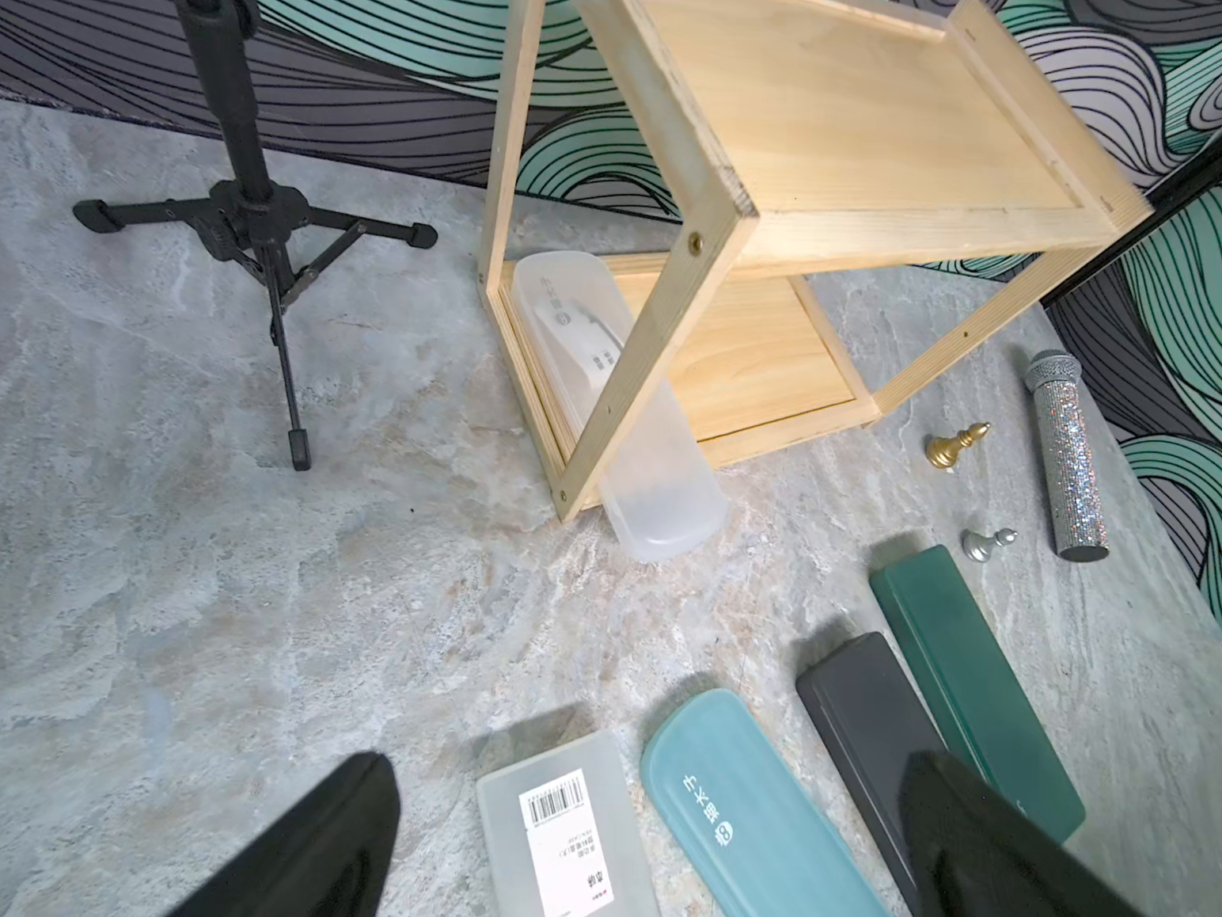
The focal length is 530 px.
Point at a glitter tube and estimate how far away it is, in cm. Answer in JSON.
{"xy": [1052, 378], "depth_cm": 58.3}
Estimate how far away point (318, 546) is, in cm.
28.8
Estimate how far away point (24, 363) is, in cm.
27.1
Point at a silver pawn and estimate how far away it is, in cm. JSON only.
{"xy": [978, 543], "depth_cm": 46.5}
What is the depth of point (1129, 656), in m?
0.50
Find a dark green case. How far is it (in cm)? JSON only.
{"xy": [978, 705], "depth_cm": 37.5}
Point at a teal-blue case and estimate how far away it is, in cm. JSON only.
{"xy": [767, 850], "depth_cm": 29.1}
